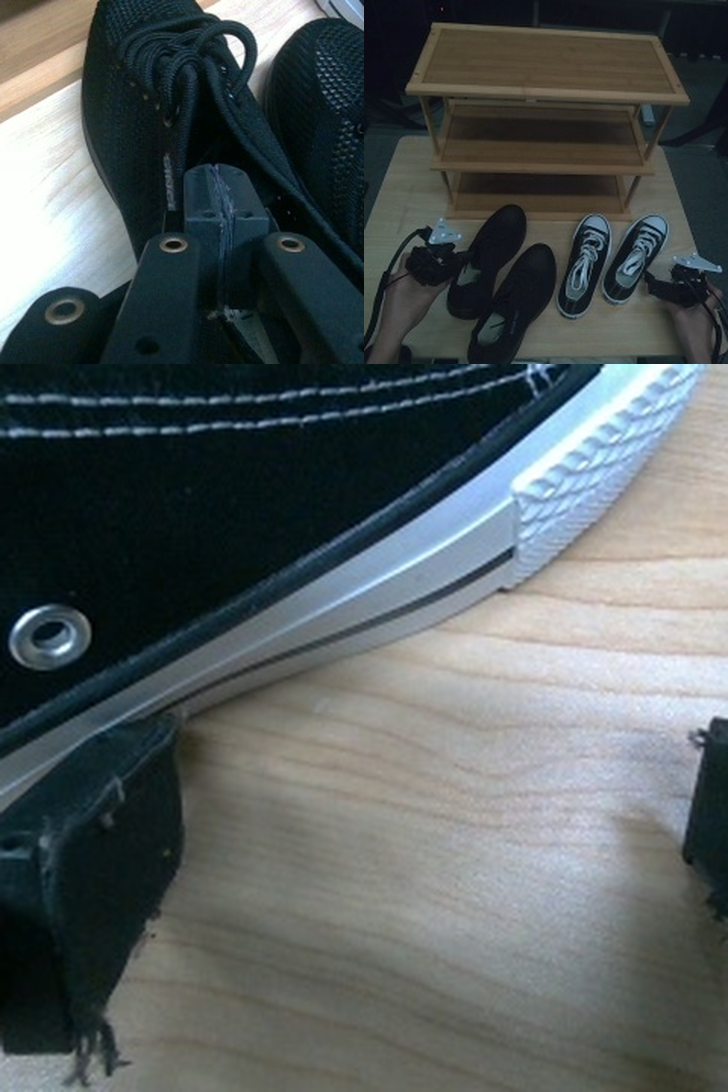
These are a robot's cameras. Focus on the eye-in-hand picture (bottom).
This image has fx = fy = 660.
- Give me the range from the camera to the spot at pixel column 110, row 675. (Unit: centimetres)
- 8.3 cm
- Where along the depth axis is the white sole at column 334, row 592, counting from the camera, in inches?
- 3.8 in
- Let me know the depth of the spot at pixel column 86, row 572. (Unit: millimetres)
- 74 mm
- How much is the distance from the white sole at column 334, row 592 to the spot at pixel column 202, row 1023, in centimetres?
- 6.6 cm
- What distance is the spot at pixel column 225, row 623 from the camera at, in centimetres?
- 8.7 cm
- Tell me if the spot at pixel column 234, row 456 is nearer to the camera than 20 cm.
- yep
